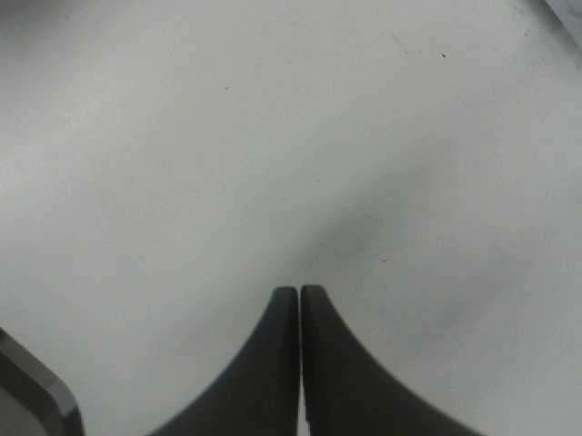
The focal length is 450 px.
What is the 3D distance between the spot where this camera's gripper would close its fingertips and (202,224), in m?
0.117

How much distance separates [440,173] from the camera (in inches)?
9.57

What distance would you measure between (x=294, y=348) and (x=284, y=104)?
0.500ft

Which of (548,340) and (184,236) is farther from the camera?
(548,340)

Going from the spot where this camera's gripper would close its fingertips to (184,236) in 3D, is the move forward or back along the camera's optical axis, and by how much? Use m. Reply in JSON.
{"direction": "forward", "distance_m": 0.107}

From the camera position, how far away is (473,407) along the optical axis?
0.872ft

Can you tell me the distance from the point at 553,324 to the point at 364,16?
205 millimetres

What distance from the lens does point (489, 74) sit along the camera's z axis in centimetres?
24.2

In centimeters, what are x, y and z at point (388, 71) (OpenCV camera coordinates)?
(4.9, -6.6, 23.2)

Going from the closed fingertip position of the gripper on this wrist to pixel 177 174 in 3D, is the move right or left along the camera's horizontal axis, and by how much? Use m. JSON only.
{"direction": "left", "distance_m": 0.055}

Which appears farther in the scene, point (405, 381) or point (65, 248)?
point (405, 381)

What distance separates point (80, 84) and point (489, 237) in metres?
0.223

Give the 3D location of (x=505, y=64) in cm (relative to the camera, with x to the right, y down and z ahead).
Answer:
(11.3, -7.2, 24.3)

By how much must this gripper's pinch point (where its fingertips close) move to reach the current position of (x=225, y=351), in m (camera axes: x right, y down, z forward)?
(-0.034, 0.047, 0.116)

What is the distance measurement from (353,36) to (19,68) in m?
0.156

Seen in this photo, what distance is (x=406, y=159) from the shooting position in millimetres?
239

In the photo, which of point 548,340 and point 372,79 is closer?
point 372,79

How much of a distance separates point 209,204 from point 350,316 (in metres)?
0.096

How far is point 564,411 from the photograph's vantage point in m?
0.278

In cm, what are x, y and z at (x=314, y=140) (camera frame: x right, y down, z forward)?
(1.1, -3.1, 22.9)

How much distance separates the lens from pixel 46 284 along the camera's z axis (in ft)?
0.722

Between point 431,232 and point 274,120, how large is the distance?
0.341ft

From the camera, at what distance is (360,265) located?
0.241 meters

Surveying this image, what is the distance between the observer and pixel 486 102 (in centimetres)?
24.3

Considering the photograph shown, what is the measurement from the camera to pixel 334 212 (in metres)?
0.235
